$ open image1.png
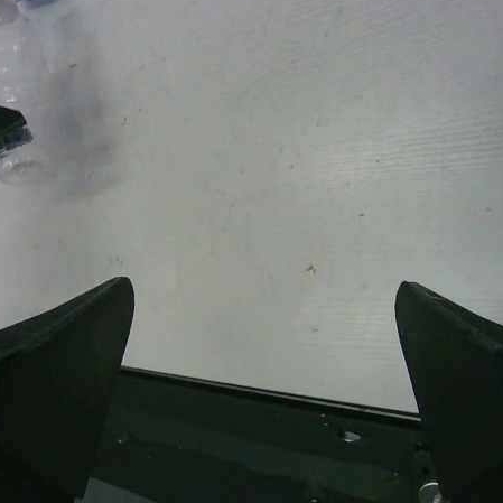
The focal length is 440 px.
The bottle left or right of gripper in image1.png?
left
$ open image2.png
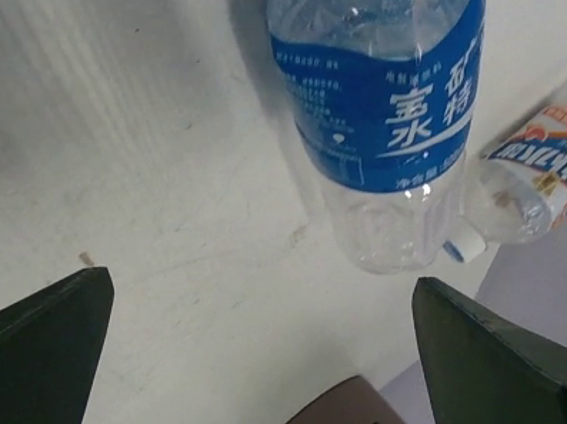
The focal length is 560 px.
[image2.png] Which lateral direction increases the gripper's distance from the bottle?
left
